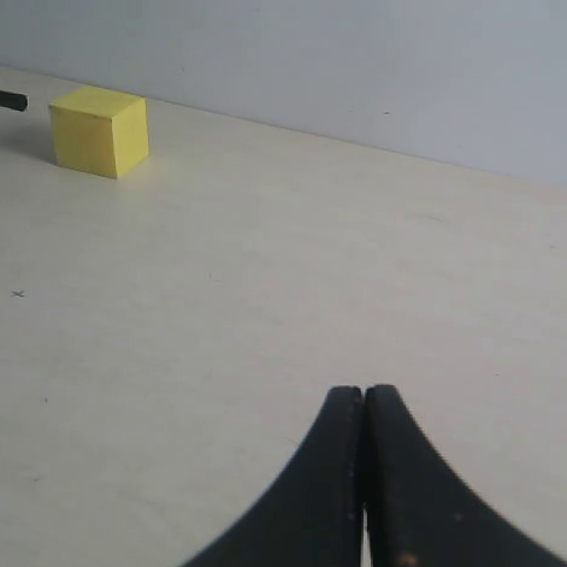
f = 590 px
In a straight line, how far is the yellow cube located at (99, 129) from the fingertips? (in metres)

0.432

